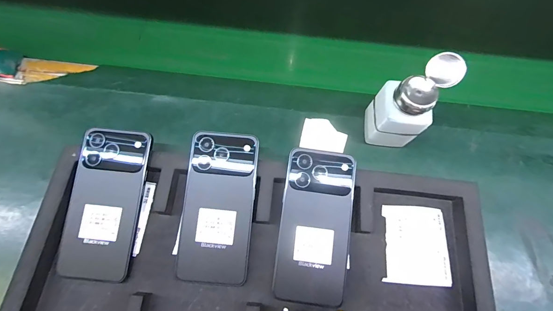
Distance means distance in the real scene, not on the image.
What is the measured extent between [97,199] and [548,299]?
0.510m

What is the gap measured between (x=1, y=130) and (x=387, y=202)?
0.498 metres

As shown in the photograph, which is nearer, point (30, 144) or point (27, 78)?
point (30, 144)

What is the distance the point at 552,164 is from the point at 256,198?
391 mm

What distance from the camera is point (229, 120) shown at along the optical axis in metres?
0.382

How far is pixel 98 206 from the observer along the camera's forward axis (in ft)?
0.991

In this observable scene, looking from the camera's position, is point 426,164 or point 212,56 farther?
point 212,56

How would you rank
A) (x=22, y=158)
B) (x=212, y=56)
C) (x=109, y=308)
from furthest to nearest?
(x=212, y=56) → (x=22, y=158) → (x=109, y=308)

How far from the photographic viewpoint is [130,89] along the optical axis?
15.46 inches

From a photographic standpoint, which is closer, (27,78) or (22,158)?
(22,158)

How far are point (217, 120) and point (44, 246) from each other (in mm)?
233

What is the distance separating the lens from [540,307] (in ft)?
1.014

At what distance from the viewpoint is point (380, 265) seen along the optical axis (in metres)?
0.313

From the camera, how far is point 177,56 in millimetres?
517

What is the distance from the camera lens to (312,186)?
30.6 centimetres

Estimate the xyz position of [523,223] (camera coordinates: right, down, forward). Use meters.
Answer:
(0.303, 0.083, 0.343)

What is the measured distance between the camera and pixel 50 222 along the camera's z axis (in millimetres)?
301

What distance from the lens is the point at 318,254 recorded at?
30.0 centimetres

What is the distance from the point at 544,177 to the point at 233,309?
41.8 centimetres

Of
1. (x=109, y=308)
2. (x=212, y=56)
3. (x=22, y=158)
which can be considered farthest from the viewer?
(x=212, y=56)

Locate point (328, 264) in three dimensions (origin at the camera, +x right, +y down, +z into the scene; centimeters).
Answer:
(5.6, 11.6, 29.7)

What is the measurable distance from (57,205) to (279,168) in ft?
0.809

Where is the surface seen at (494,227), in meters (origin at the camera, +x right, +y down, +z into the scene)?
(0.265, 0.088, 0.341)
